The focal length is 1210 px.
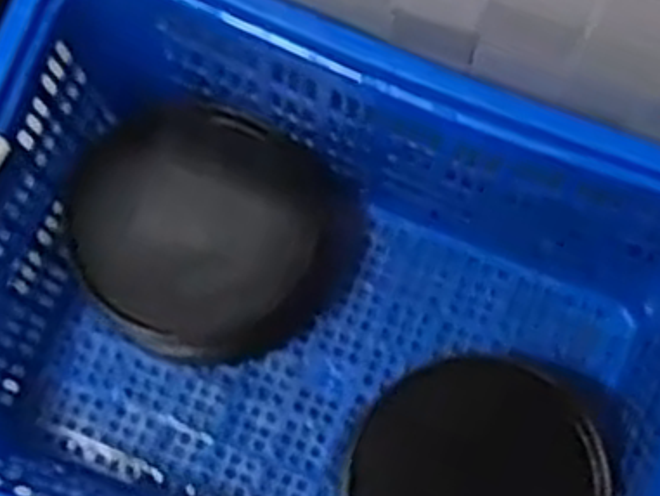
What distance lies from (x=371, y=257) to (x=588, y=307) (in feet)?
0.740

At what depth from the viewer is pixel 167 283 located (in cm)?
116.0

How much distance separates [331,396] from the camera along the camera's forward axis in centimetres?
123.8

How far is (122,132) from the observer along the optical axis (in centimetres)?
114.7

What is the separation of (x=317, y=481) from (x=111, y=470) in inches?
8.15

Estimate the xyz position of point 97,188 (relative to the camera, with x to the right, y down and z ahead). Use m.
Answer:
(-0.219, -0.056, 1.149)

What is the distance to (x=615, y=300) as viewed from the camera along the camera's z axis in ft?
3.995

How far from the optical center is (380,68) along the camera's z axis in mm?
968

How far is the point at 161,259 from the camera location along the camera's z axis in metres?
1.155

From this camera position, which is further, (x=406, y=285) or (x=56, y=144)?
(x=406, y=285)

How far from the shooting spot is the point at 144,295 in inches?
45.91

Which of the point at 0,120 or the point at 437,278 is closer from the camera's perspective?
the point at 0,120

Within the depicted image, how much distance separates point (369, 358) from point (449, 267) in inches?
4.85

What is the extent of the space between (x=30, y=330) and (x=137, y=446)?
0.159 meters

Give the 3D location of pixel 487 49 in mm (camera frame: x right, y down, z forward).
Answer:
(126, -158, 966)

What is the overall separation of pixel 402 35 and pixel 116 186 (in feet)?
1.059

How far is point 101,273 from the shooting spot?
1162 millimetres

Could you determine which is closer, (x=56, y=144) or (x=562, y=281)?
(x=56, y=144)

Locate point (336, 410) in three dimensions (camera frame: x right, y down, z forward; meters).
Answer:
(0.007, 0.166, 1.237)

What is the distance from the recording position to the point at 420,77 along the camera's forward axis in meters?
0.965

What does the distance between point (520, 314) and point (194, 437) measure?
0.353 meters
